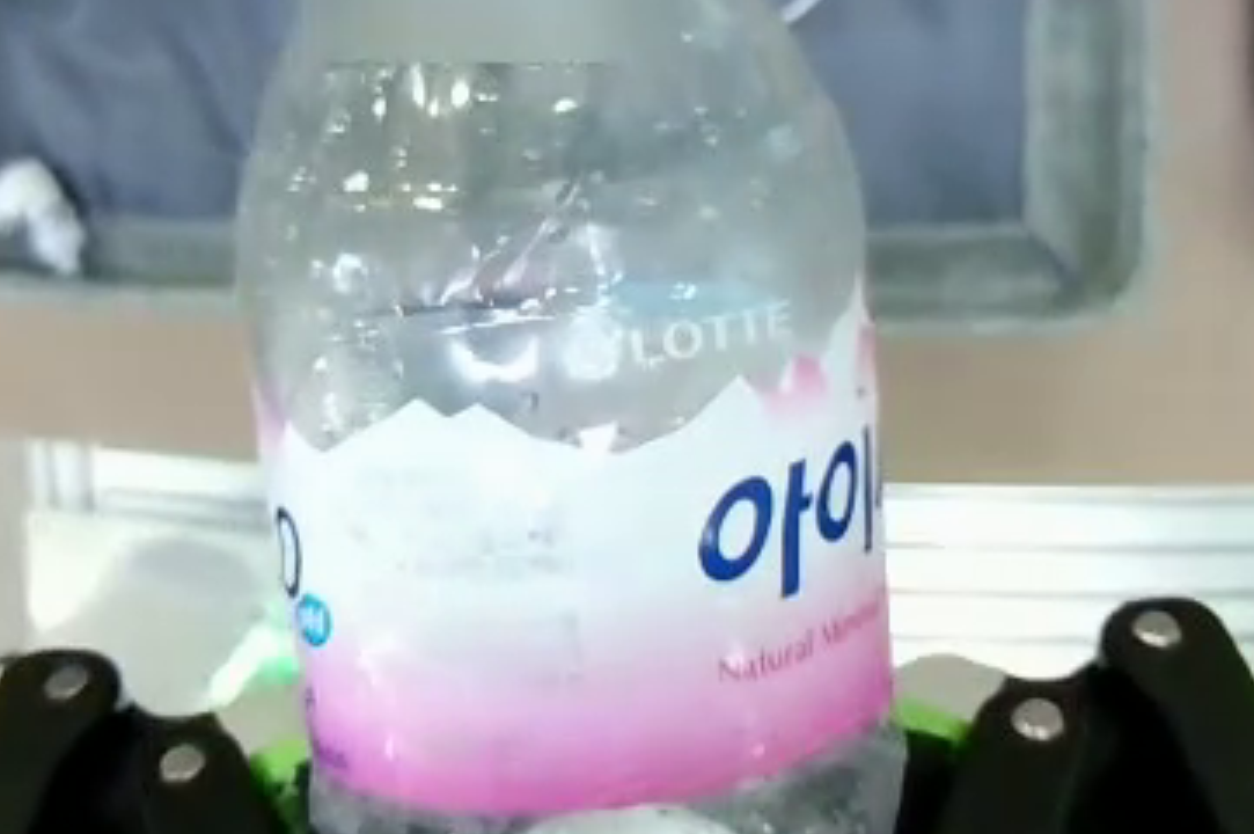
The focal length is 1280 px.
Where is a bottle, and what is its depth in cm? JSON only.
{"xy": [550, 244], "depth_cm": 10.0}
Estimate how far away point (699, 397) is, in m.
0.099
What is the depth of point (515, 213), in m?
0.102
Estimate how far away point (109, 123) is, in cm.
62.6
